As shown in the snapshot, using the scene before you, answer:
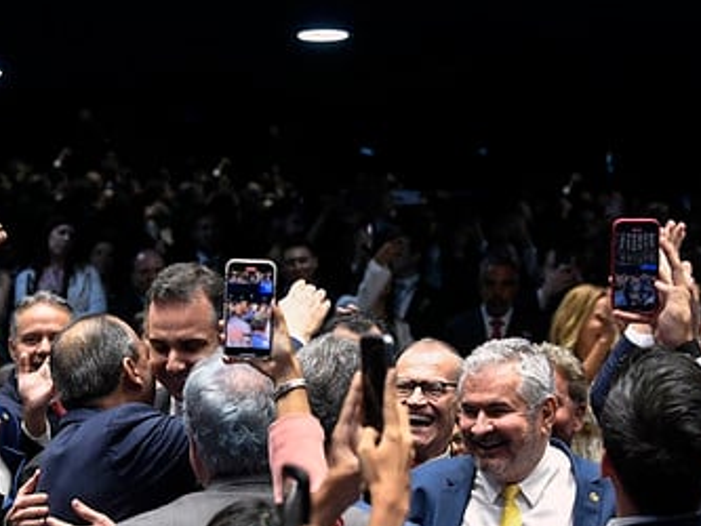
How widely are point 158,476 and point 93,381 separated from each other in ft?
1.28

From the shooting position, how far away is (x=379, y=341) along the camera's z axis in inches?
126

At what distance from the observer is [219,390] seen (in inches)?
184

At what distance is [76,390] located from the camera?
5510 millimetres

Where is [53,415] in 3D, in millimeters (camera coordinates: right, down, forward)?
(-996, 514, 7048)

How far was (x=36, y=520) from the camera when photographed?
4814 millimetres

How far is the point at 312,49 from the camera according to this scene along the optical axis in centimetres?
1329

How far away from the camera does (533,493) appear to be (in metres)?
5.15

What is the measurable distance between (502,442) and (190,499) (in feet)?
2.74

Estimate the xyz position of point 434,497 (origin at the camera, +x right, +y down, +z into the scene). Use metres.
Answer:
(0.20, 0.56, 5.06)

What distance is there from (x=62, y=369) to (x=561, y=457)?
1.31 m

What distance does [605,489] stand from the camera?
5.19m

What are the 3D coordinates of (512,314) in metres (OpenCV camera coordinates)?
(0.86, 0.27, 11.31)

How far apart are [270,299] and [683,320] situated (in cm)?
101

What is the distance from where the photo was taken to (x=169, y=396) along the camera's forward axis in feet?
21.9

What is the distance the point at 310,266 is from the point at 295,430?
7817 millimetres

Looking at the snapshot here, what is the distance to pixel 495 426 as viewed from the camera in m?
5.09
